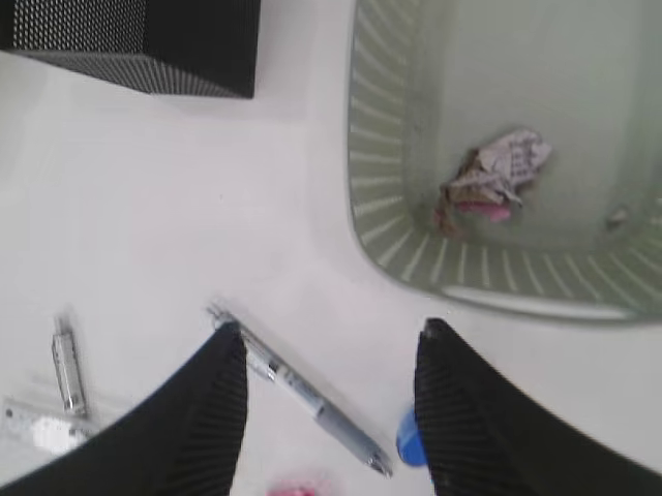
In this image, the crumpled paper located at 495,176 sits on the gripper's right.
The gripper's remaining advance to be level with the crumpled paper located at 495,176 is 14.1 cm.
